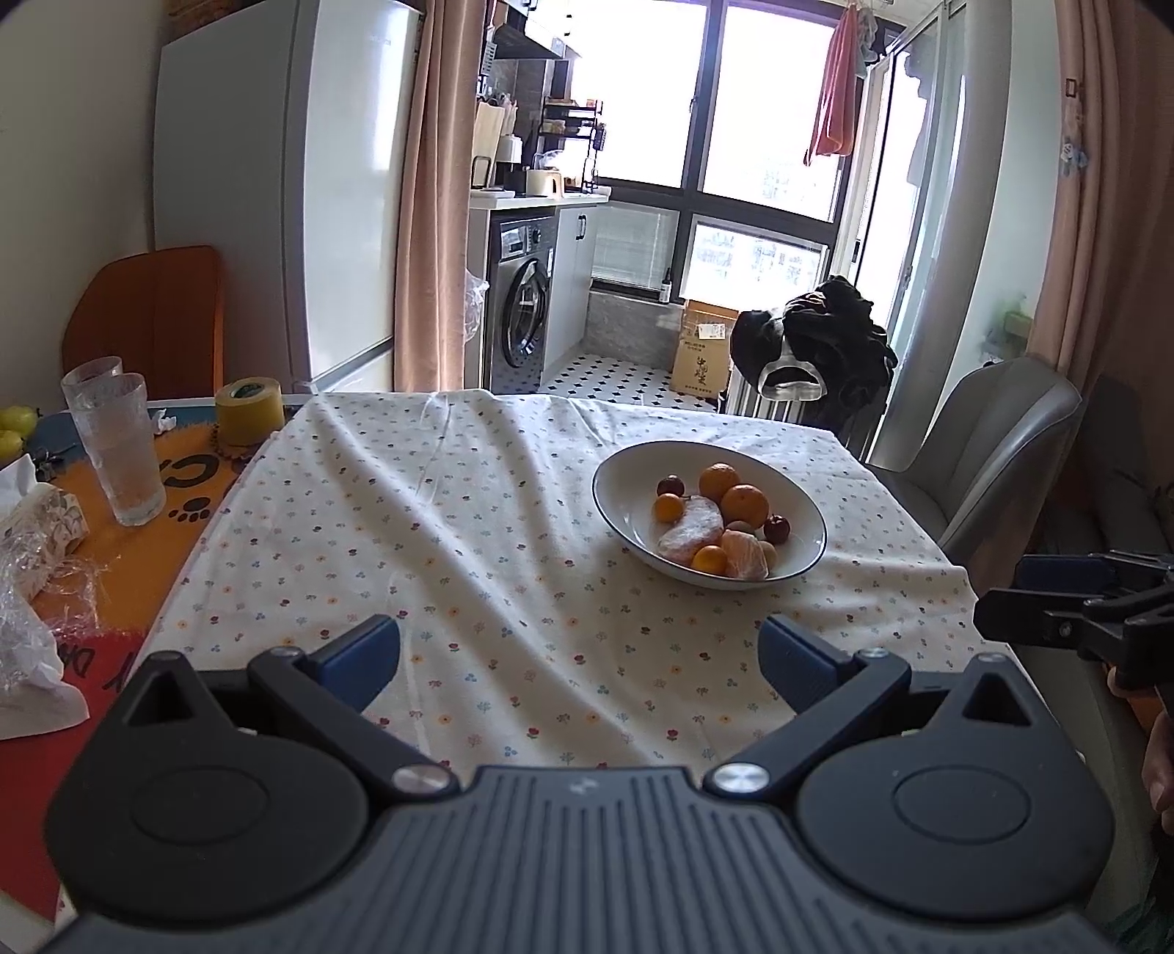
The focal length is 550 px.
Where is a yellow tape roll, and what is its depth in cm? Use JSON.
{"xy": [250, 412], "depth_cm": 51.0}
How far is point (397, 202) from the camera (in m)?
1.13
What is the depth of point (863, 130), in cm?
172.8
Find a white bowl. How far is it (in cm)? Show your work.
Position in the image: (625, 481)
Edges: (593, 485), (824, 548)
Span in pixels = √((824 - 593)² + (548 - 485)²) = 239 px
Real span ≈ 20.7 cm
Distance = focal length × real span / span in pixels = 550 × 20.7 / 239 = 47.6 cm
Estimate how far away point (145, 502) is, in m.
0.39
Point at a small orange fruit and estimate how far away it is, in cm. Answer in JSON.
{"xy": [711, 561], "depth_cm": 41.0}
